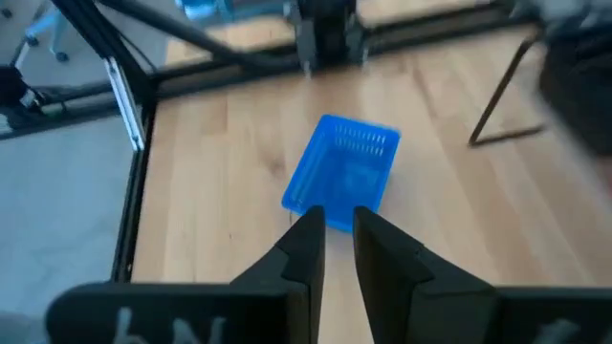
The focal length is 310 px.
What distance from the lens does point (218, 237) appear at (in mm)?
433

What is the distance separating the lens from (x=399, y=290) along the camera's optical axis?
0.221 feet

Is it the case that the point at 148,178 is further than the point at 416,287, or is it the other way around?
the point at 148,178

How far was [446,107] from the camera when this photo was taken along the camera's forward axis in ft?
1.63

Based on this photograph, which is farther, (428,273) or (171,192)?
(171,192)

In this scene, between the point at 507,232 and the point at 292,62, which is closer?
the point at 507,232

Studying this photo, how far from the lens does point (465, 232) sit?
1.264 feet

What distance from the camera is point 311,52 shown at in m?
0.54

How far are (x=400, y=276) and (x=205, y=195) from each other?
44.1 cm

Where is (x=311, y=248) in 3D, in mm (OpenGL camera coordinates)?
(2, -18, -73)

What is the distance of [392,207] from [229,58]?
1.208 feet

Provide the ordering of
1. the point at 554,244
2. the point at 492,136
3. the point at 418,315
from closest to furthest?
the point at 418,315, the point at 554,244, the point at 492,136

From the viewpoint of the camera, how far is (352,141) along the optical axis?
0.45 metres

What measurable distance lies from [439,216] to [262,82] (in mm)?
383

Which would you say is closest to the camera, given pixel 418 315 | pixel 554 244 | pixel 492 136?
pixel 418 315

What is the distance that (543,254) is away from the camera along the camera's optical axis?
359mm

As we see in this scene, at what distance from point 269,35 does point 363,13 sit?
0.20 metres

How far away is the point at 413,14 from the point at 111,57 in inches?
21.33

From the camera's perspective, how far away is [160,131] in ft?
1.82

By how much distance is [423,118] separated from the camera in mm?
491

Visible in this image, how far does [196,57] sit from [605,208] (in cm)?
69.3

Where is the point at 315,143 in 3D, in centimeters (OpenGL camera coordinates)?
(1.5, 3.8, -43.2)

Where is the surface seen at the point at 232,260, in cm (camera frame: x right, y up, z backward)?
(-9.4, -11.9, -41.1)
